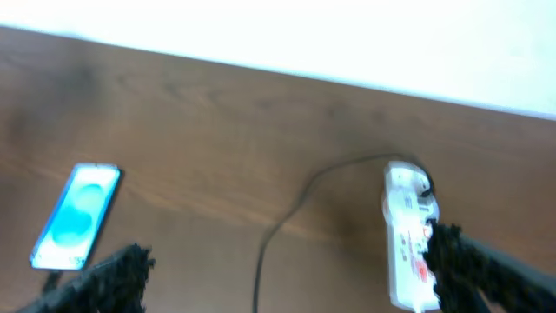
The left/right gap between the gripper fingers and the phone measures 29.3 centimeters to the left.
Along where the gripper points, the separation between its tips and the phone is 24.3 centimeters.
